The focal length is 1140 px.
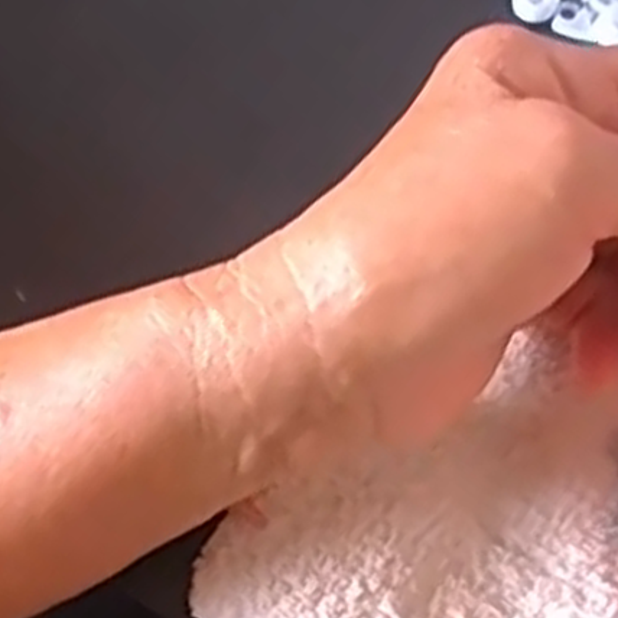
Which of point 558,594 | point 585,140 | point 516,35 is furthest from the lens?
point 558,594

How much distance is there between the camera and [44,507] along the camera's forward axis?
0.249 m

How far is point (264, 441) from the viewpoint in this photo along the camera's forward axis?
0.814 ft

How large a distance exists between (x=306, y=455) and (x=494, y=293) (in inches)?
2.19

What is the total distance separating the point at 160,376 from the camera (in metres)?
0.241

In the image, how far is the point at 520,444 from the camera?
30.1 cm

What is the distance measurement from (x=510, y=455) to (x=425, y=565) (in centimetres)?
3.8

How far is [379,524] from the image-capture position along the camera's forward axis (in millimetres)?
286

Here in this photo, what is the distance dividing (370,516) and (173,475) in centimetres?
5.9

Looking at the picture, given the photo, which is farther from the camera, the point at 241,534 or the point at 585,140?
the point at 241,534

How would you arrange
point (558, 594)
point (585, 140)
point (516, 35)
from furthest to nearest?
1. point (558, 594)
2. point (516, 35)
3. point (585, 140)

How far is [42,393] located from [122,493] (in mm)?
29

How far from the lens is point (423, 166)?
23.5 centimetres

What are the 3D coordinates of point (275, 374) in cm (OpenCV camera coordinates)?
(-0.7, 1.4, 23.7)

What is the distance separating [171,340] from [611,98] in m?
0.113

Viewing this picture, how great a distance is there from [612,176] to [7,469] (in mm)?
141

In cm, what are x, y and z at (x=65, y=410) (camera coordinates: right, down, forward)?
(-5.3, 2.2, 24.5)

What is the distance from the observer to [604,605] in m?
0.285

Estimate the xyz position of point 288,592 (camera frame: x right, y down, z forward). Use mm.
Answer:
(-5, 70, 281)

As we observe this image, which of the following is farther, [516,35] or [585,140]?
[516,35]

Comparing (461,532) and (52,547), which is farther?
(461,532)

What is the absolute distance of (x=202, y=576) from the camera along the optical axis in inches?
11.32

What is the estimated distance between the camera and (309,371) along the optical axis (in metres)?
0.237
